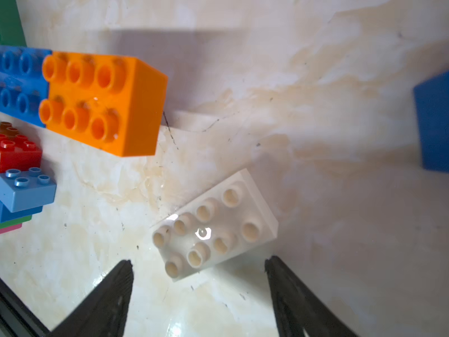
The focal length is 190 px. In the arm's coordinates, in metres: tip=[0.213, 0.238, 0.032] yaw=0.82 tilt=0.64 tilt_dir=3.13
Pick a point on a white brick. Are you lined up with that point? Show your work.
White brick: at (216, 224)
Spot straight below the gripper: (202, 269)
Offset right in the image ≈ 0.006 m
Offset up in the image ≈ 0.021 m
Image right, in the arm's axes = (cos(yaw), sin(yaw)) = (cos(0.82), sin(0.82)) = (0.682, 0.731)
Image up, in the arm's axes = (-sin(yaw), cos(yaw)) = (-0.731, 0.682)
Move = offset right × image right + offset up × image up = 0.006 × (0.682, 0.731) + 0.021 × (-0.731, 0.682) = (-0.011, 0.019) m
Target = tip + move = (0.213, 0.238) + (-0.011, 0.019) = (0.202, 0.257) m
Length of the move = √((-0.011)² + 0.019²) = 0.022 m
Lined up (within 0.02 m)? 0.022 ≥ 0.02, so no
